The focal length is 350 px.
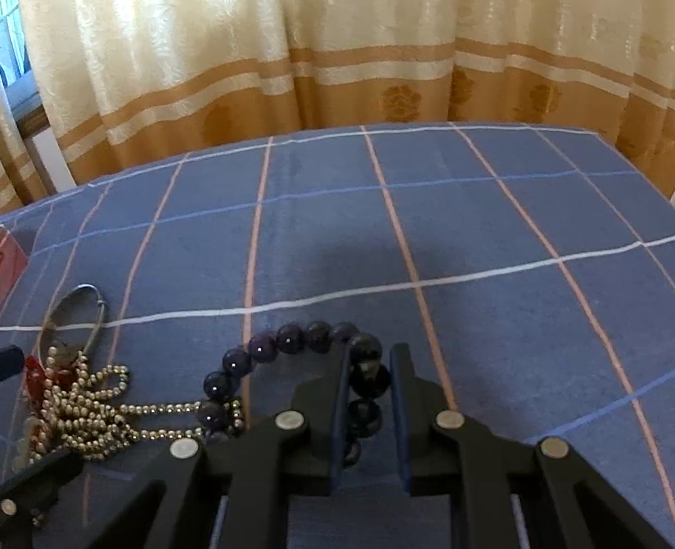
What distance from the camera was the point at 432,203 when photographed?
0.746 ft

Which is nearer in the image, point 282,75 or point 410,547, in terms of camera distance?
point 410,547

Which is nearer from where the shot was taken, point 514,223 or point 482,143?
point 514,223

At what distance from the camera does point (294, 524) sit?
10.8 cm

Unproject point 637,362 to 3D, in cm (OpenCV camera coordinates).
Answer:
(15.8, 4.9, 12.7)

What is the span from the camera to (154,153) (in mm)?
611

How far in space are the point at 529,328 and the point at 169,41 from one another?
660 millimetres

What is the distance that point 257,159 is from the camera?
29.0 cm

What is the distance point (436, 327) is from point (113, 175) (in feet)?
1.201

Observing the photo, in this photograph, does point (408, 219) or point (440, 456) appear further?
point (408, 219)

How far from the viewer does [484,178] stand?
0.244 meters

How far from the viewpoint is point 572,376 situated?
0.132m

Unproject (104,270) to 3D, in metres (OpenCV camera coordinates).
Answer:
(-0.177, -0.002, 0.218)

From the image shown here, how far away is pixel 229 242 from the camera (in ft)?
0.722

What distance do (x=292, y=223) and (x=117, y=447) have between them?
0.569 feet

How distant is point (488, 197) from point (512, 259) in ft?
0.202

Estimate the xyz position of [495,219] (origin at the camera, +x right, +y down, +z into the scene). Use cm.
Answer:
(10.5, -3.6, 21.0)

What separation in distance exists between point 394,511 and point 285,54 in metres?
0.634

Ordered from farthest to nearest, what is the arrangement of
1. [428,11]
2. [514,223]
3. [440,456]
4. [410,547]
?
[428,11], [514,223], [410,547], [440,456]

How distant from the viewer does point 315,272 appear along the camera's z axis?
0.638ft

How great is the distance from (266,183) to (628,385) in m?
0.277

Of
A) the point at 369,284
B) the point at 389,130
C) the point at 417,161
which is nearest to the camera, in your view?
the point at 369,284

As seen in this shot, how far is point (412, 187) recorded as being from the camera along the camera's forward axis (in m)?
0.241
